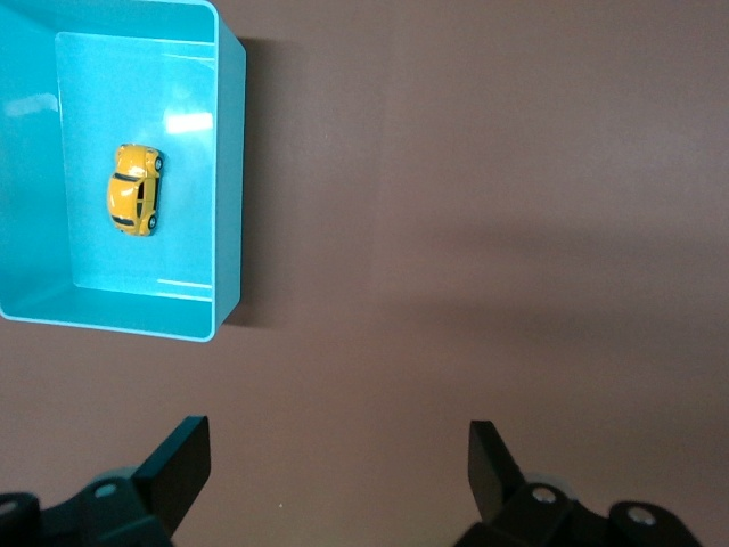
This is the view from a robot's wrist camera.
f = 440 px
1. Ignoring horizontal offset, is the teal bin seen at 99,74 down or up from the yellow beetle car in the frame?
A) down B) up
B
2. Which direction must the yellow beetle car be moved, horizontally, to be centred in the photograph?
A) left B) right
B
